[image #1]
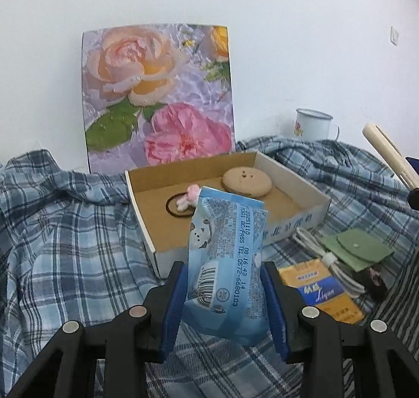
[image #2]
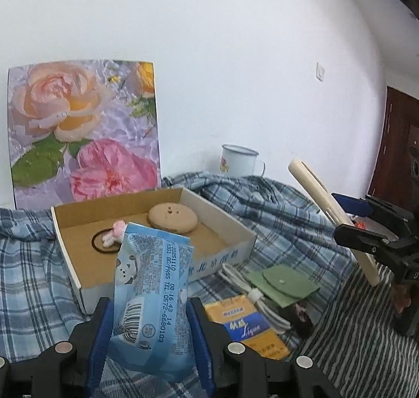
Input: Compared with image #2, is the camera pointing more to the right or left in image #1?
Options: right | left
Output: left
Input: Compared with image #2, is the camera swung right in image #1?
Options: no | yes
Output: no
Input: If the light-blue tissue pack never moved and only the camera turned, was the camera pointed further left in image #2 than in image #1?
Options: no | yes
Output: no
